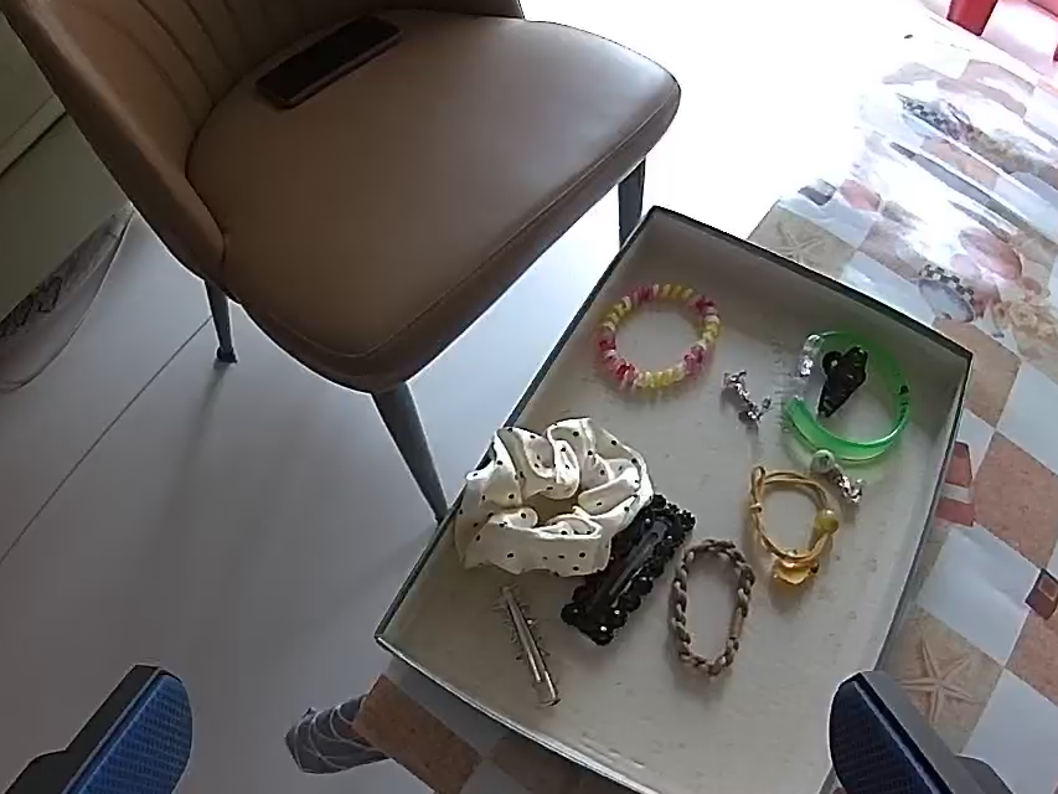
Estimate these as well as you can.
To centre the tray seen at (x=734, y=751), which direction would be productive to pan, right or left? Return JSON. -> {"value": "right"}
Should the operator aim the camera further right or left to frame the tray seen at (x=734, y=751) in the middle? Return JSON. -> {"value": "right"}
